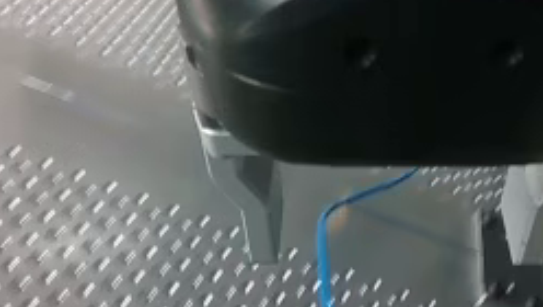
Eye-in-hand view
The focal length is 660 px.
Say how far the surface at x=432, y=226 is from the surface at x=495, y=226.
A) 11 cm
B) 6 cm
B
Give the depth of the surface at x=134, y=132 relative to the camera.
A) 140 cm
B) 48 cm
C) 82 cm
B
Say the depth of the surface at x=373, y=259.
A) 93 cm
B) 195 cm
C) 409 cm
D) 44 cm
D
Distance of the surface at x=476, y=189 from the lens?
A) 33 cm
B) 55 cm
B
